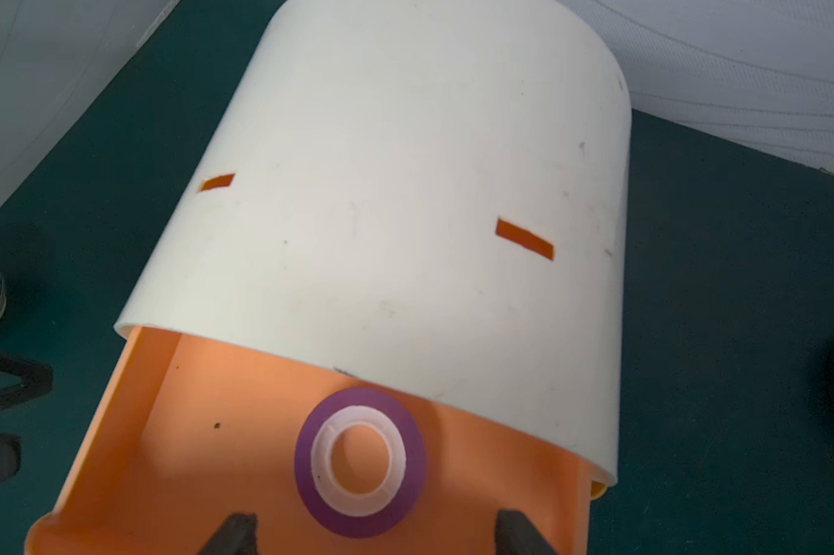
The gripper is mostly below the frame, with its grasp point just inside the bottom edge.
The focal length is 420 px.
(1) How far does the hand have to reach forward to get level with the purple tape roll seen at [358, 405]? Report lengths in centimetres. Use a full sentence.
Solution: The purple tape roll seen at [358, 405] lies ahead of the gripper tips, along the gripper axis, by 7.9 cm.
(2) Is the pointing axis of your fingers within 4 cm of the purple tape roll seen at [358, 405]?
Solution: yes
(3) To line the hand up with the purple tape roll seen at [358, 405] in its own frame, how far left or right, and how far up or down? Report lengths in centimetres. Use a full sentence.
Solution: The sideways and vertical offset from the gripper's axis to the purple tape roll seen at [358, 405] is 0.5 cm to the left and 2.5 cm down.
